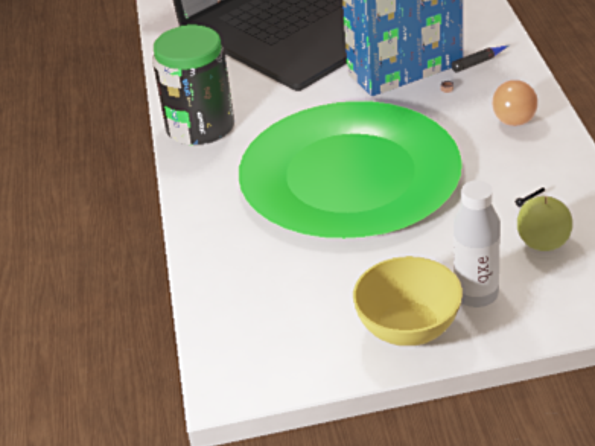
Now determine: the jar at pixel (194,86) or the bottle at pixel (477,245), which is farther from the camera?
jar
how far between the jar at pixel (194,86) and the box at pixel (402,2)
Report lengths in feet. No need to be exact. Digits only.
1
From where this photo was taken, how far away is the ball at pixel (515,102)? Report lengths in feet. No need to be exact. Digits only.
5
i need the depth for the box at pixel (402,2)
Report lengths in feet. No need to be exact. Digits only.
5
